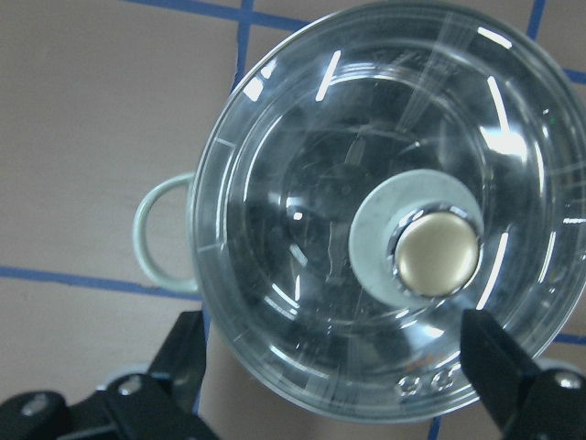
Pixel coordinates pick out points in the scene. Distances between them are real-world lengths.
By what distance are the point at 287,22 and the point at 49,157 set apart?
0.755 ft

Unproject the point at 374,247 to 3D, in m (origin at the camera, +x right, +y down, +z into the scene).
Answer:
(0.037, 0.015, 0.217)

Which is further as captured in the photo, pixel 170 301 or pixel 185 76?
pixel 170 301

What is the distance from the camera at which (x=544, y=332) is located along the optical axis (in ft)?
0.862

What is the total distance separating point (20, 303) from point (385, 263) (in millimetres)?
343

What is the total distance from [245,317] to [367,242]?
0.093 metres

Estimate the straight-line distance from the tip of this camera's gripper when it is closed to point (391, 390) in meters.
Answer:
0.136

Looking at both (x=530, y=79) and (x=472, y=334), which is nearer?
(x=472, y=334)

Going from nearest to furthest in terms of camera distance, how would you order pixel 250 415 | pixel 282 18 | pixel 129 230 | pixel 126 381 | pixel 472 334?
pixel 126 381 → pixel 472 334 → pixel 282 18 → pixel 129 230 → pixel 250 415

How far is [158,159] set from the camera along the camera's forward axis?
0.367 metres

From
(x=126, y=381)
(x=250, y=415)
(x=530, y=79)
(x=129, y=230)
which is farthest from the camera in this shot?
(x=250, y=415)

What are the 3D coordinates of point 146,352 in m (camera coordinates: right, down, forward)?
(-0.143, 0.124, 0.397)

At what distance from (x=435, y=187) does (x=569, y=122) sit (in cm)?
9.7

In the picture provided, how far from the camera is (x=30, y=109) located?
354 mm

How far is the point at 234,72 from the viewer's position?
35.9cm

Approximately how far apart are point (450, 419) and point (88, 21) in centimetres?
49.1

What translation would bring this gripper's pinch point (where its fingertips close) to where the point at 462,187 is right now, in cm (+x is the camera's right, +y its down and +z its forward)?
(7.3, -5.5, 6.4)

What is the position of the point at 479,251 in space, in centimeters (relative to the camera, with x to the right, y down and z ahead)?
(8.4, 1.6, 20.1)

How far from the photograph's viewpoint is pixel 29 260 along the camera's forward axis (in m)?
0.376

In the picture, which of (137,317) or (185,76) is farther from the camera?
(137,317)

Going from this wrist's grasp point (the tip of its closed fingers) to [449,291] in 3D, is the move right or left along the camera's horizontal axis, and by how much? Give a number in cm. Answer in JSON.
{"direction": "right", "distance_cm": 5.7}

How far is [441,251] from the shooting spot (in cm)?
19.7

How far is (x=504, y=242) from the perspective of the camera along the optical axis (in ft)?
0.961

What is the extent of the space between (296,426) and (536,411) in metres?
0.372

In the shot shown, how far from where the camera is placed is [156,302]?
1.279ft

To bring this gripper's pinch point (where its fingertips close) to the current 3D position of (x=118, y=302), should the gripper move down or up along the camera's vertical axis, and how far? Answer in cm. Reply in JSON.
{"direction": "down", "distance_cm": 3.7}

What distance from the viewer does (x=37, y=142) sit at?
1.178ft
